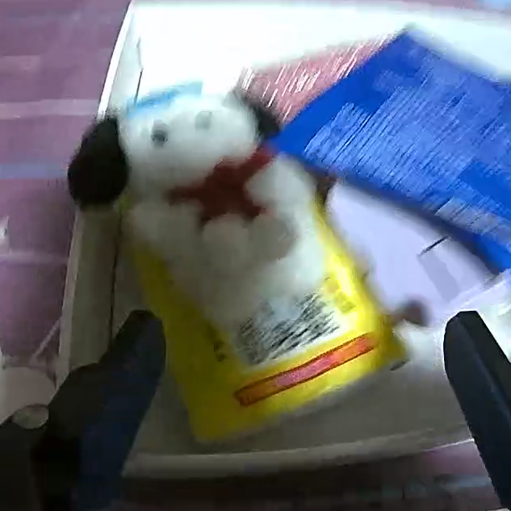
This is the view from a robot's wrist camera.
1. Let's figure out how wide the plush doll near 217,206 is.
~7.7 cm.
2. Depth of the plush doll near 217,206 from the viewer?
~12.3 cm.
